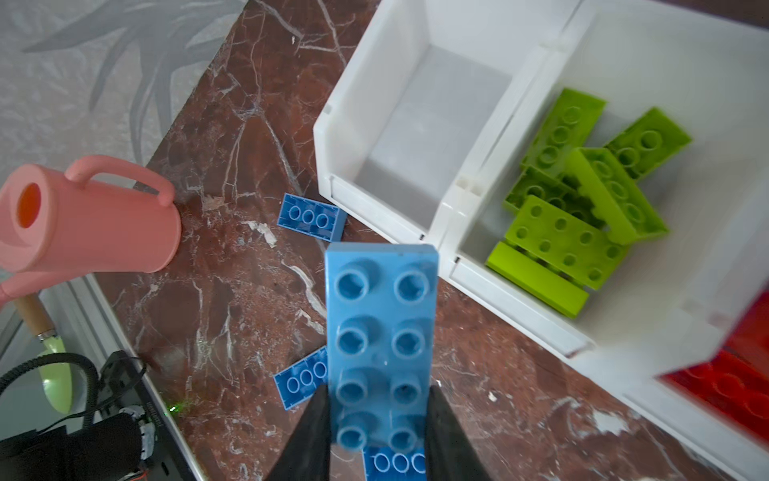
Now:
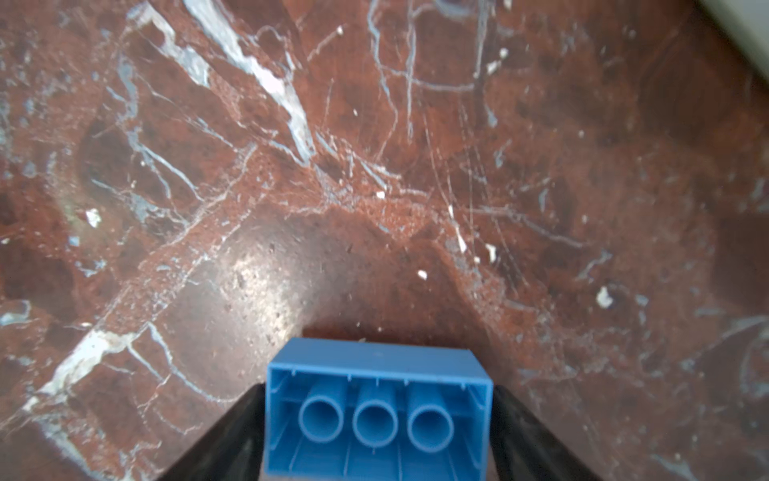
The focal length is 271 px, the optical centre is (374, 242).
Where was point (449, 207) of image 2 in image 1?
hidden
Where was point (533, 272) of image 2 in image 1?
[458, 389]
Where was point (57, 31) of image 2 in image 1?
[275, 323]
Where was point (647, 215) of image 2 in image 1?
[499, 358]
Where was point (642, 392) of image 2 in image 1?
[523, 441]
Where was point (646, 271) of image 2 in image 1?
[507, 382]
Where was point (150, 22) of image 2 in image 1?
[302, 315]
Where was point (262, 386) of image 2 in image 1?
on the gripper
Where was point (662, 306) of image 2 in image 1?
[520, 398]
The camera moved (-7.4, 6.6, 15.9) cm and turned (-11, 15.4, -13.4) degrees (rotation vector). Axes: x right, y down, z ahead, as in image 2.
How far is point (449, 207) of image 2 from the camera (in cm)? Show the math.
Same point in image 1: hidden, so can't triangulate
Depth ≈ 9.7 cm
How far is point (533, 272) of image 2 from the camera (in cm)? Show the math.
Same point in image 1: (458, 389)
Lens distortion: small, but non-square pixels can throw off triangulation
Depth ≈ 9.7 cm
